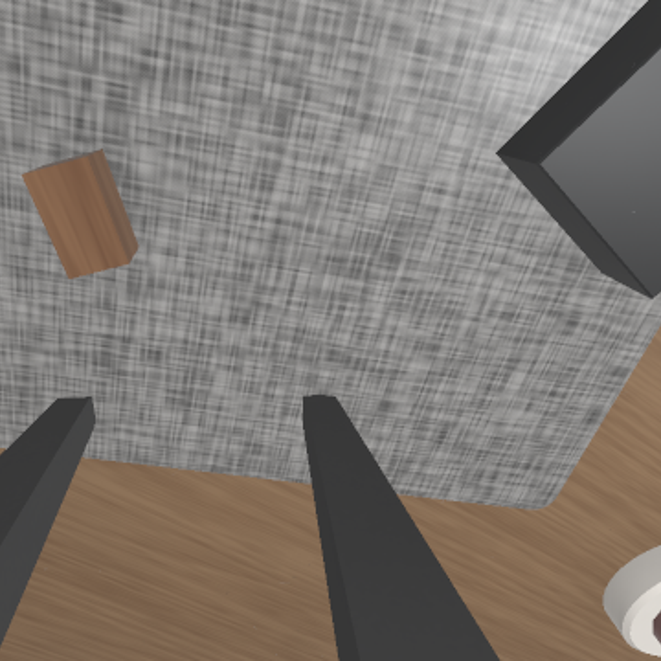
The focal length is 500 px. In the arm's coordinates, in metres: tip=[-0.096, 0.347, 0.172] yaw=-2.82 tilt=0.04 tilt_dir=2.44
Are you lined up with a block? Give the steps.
Block: pixel (83, 213)
Where the gripper would land: (219, 232)
Error right in the picture: about -0.049 m
Error up in the picture: about 0.013 m
Picture right, in the arm's axes = (cos(yaw), sin(yaw)) = (cos(-2.82), sin(-2.82)) = (-0.949, -0.316)
Picture up, in the arm's axes = (-sin(yaw), cos(yaw)) = (0.316, -0.949)
Move = error right * picture right + error up * picture up = -0.049 * (-0.949, -0.316) + 0.013 * (0.316, -0.949) = (0.051, 0.003) m
Target = tip + move = (-0.096, 0.347) + (0.051, 0.003) = (-0.045, 0.350) m
Length of the move = sqrt(0.051^2 + 0.003^2) = 0.051 m
Lined up (within 0.02 m)? 0.051 >= 0.02, so no
